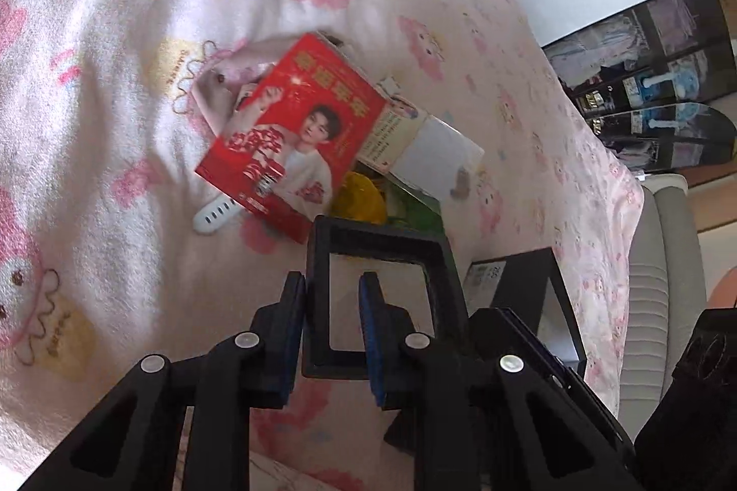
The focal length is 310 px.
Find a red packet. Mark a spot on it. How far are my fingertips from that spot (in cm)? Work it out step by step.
Where the fingertips would meet: at (327, 283), depth: about 13.1 cm
Red packet: at (284, 154), depth: about 19.8 cm
Forward = object depth - fingertip depth = 19.8 - 13.1 = 6.7 cm
Right of the fingertips: about -2.8 cm
Down from the fingertips: about -6.6 cm
Distance = sqrt(forward^2 + right^2 + down^2) = sqrt(6.7^2 + (-2.8)^2 + (-6.6)^2) = 9.8 cm
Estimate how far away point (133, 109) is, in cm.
15.8
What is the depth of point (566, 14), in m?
1.121
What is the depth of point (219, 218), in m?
0.185
